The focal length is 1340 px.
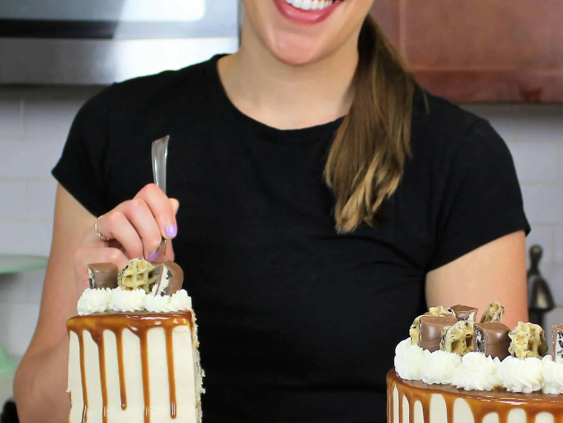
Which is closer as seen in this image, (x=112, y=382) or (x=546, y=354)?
(x=546, y=354)

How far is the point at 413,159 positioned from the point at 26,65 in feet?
4.11

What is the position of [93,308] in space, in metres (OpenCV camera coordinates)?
(-0.17, 0.09, 1.21)

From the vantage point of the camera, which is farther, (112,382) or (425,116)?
(425,116)

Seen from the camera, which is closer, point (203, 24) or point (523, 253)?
point (523, 253)

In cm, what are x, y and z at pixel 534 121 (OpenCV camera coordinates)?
(55, -20, 290)

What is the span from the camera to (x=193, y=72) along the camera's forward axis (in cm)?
165

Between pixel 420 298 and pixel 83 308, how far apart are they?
499 millimetres

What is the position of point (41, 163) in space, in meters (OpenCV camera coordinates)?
(-0.52, -0.10, 2.99)

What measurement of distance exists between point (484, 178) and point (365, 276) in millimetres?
178

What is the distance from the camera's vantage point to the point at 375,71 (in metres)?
1.59

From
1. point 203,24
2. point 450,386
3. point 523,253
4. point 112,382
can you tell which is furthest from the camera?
point 203,24

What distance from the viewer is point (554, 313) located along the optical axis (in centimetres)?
287

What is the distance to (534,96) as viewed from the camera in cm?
257

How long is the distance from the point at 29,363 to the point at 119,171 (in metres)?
0.25

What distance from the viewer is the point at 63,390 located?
4.69 feet

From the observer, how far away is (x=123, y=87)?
1.65m

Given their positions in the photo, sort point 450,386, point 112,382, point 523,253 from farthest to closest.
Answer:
point 523,253 → point 112,382 → point 450,386

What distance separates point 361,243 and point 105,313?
416mm

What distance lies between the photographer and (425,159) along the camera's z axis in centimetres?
155

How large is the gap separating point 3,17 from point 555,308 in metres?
1.26

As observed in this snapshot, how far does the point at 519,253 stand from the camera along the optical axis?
1531mm

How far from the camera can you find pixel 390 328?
1.54 metres
